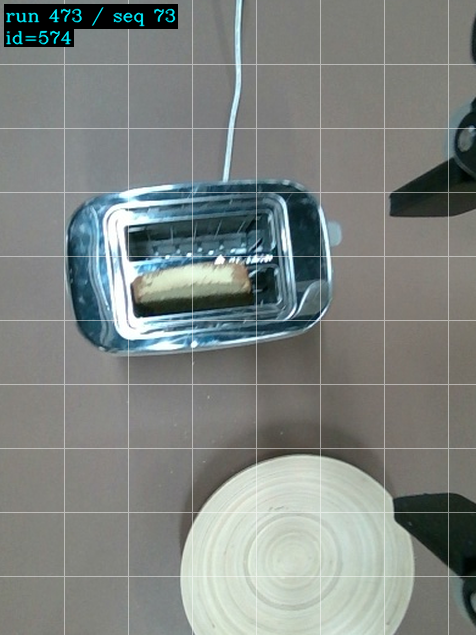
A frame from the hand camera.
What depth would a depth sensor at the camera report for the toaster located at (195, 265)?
0.434 meters
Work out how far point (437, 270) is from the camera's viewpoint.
0.654 meters
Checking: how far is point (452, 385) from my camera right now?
0.658 meters
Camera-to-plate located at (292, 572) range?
0.622 meters
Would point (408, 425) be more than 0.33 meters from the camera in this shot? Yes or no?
yes
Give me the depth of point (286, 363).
0.628 meters
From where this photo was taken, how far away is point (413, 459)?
0.653 meters
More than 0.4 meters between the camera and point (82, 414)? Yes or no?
yes
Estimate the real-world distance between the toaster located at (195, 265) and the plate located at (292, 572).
0.445 meters
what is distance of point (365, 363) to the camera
0.642 meters
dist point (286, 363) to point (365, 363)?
0.110 meters
